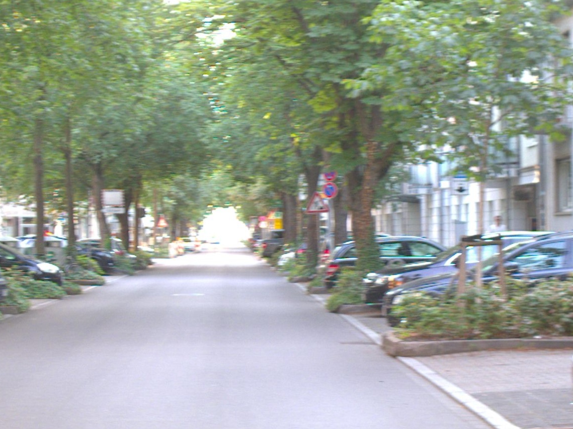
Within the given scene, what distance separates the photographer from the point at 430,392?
17499 mm

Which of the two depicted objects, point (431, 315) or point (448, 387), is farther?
point (431, 315)

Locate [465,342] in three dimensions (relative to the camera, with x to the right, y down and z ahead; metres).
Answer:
(2.25, 1.60, 21.72)

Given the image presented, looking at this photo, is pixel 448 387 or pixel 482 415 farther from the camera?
pixel 448 387

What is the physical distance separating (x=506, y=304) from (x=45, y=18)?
15101mm

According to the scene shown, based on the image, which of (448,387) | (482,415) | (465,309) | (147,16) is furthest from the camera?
(147,16)

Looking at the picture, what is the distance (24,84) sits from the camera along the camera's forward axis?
133 feet

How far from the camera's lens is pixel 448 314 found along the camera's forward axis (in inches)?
877

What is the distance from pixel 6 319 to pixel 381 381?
14.2 meters

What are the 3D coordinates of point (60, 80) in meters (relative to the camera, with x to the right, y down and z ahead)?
(-5.29, -3.12, 40.20)

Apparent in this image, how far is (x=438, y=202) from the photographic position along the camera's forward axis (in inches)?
3106

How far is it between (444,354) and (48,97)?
20538 mm

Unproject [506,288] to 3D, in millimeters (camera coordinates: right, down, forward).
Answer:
(3040, 1015, 23958)

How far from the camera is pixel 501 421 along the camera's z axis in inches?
569

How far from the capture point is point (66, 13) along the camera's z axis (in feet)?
111

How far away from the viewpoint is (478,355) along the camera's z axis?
21635 millimetres

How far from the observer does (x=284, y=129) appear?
61222 mm

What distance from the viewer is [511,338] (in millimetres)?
22078

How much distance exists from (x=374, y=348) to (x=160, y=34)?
2411cm

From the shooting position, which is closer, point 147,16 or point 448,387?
point 448,387

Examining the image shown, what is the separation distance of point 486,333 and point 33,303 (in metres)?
14.8

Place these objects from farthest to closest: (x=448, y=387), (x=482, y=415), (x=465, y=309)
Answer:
(x=465, y=309) > (x=448, y=387) > (x=482, y=415)

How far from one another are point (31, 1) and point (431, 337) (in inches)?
573
